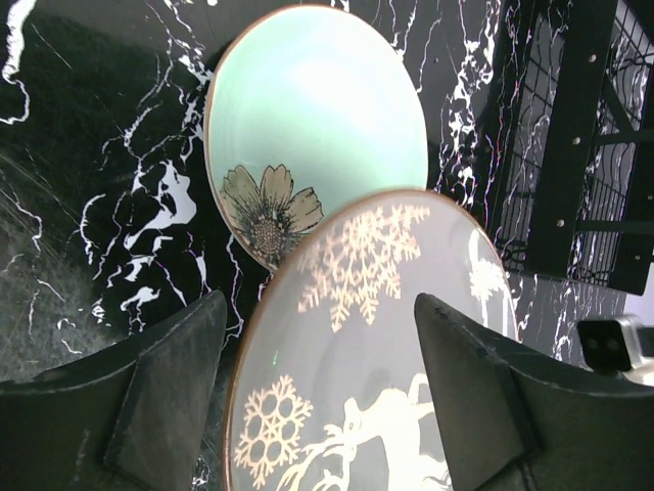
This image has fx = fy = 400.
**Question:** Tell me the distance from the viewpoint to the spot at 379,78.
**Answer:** about 31 centimetres

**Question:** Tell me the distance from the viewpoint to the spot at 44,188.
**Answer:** about 21 centimetres

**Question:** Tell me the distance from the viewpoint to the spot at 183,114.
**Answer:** about 25 centimetres

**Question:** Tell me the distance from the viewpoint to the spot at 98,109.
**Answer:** about 22 centimetres

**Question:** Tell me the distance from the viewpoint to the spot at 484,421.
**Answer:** about 9 centimetres

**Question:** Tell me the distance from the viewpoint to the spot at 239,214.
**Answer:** about 26 centimetres

